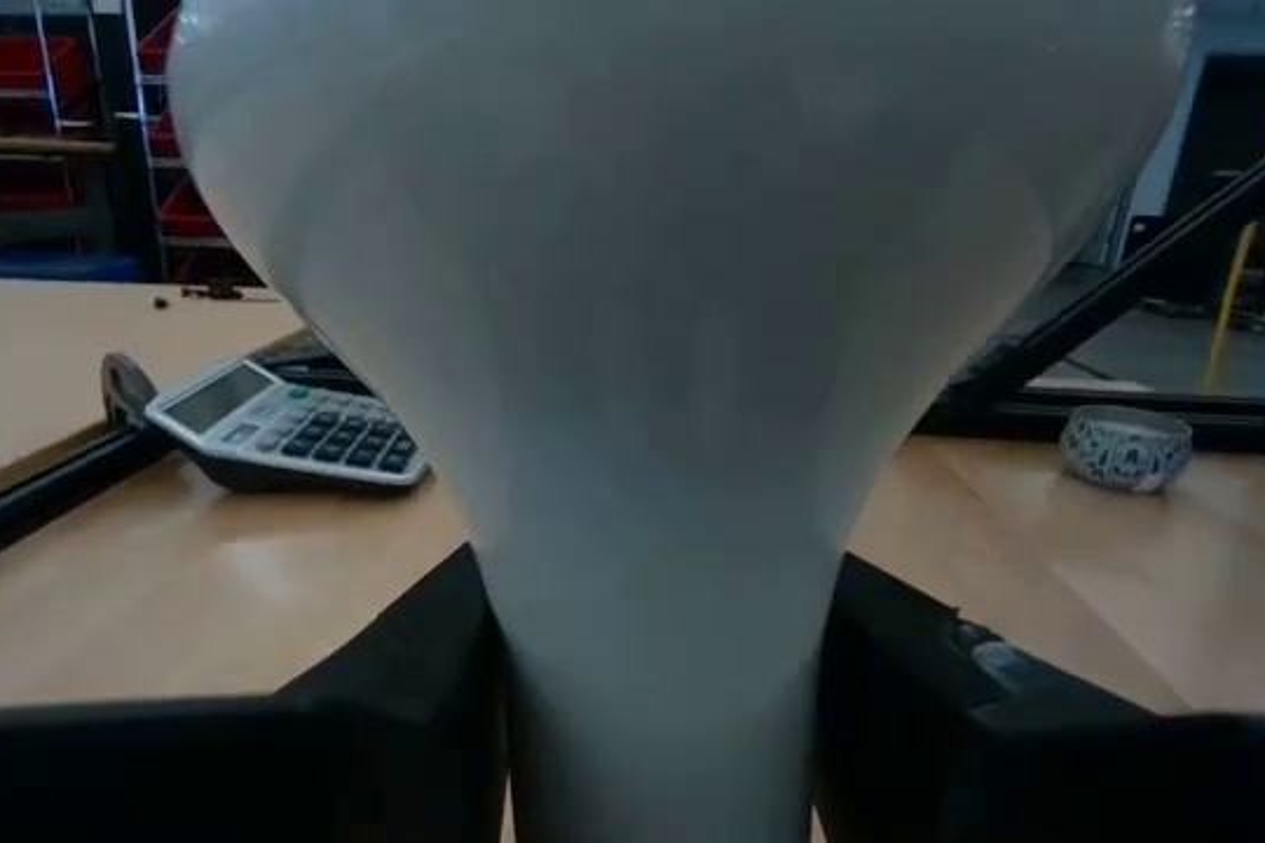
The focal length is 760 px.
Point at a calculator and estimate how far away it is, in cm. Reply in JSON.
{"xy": [275, 434], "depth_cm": 40.8}
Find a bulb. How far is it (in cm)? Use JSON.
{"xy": [654, 225], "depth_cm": 5.2}
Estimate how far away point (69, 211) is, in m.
3.11
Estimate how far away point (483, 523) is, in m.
0.07
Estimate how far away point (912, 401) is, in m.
0.07
